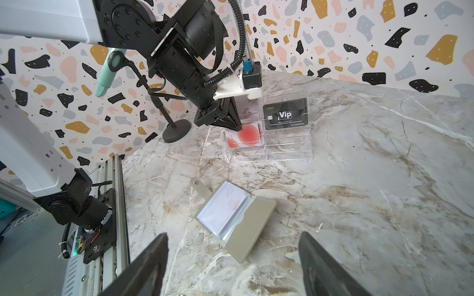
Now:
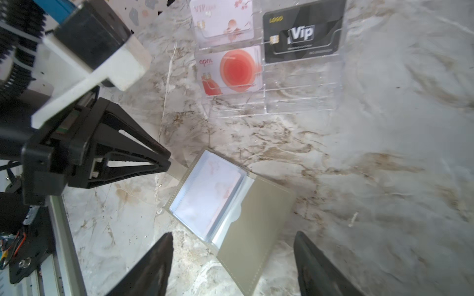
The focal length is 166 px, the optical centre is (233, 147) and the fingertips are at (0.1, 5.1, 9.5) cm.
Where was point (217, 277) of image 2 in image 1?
[223, 264]
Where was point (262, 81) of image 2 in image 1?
[263, 140]
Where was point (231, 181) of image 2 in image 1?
[239, 199]
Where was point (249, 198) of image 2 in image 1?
[249, 209]
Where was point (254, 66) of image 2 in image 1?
[258, 132]
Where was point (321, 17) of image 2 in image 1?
[294, 107]
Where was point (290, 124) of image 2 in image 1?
[282, 167]
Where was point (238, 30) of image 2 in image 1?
[250, 113]
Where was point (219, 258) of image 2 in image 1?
[226, 248]
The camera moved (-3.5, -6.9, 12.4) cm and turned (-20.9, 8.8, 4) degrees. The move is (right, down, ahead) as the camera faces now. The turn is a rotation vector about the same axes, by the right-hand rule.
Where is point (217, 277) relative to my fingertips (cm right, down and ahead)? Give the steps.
Match in image 1: (223, 264)
Lens distortion: small
Corrected for the turn = (223, 264) rotated by (20.9, -8.8, -4) degrees = (206, 191)
Shift in y = 191 - 277 = -86 px
Pixels from centre = 191 - 147 = 44 px
Depth = (focal length × move down - pixels from centre × move ahead) / shift = (166 × (-6.9) - 44 × 12.4) / (-86) = (-1145.4 - 545.6) / (-86) = -1691 / (-86) = 19.7 cm
Right of the camera ≈ -1.9 cm
Down from the camera ≈ 14.4 cm
From the fingertips = (right, down, depth) - fingertips = (-1.9, 14.4, 19.7) - (0.1, 5.1, 9.5) = (-2.0, 9.3, 10.2) cm
Is that point where the fingertips would close? no
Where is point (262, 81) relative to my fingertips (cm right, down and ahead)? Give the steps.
Match in image 1: (263, 140)
Lens distortion: small
Corrected for the turn = (263, 140) rotated by (20.9, -8.8, -4) degrees = (236, 75)
Shift in x = 236 - 262 = -26 px
Pixels from centre = 236 - 233 = 3 px
Depth = (focal length × move right - pixels from centre × move ahead) / shift = (166 × (-3.5) - 3 × 12.4) / (-26) = (-581 - 37.2) / (-26) = -618.2 / (-26) = 23.8 cm
Right of the camera ≈ 4.1 cm
Down from the camera ≈ -8.7 cm
From the fingertips = (right, down, depth) - fingertips = (4.1, -8.7, 23.8) - (0.1, 5.1, 9.5) = (4.0, -13.8, 14.3) cm
Is that point where the fingertips would close? no
